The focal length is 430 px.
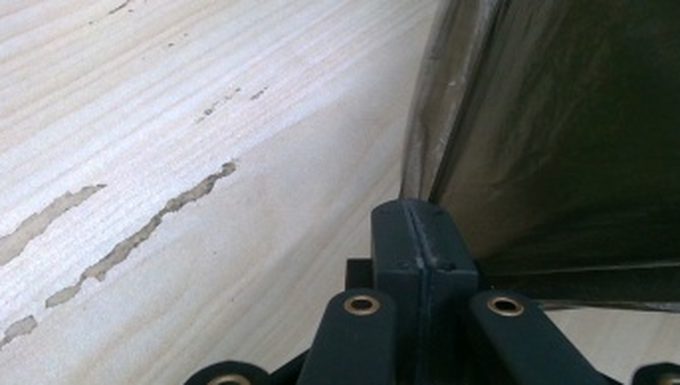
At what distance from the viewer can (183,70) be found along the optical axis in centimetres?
17.0

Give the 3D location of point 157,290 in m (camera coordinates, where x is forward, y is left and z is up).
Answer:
(0.138, 0.057, -0.031)

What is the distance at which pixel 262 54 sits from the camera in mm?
178

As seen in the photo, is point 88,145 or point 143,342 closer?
point 143,342

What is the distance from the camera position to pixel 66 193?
0.478 ft

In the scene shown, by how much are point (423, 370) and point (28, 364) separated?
0.375 feet

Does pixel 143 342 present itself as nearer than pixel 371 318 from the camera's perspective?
No

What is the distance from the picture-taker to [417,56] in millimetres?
188

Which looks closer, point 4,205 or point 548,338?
point 548,338

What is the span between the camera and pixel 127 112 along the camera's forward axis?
16.0 centimetres

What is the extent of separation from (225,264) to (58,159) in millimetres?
66

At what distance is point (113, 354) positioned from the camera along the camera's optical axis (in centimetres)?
12.9

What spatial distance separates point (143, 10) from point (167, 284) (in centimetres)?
11.1

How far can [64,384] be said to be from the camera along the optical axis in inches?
4.92

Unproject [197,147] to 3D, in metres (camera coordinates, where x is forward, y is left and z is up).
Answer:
(0.158, 0.051, 0.016)

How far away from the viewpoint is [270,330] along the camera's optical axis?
0.450 feet

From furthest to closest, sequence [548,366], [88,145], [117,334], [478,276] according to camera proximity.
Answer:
1. [88,145]
2. [117,334]
3. [478,276]
4. [548,366]

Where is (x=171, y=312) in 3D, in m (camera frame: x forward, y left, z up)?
(0.136, 0.052, -0.037)

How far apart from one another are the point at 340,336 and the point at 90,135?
0.131 metres

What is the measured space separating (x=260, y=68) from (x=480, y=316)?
0.455ft

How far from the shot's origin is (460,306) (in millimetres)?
80

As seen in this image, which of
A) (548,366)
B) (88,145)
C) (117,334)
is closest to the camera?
(548,366)

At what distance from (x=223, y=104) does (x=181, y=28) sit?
0.039m
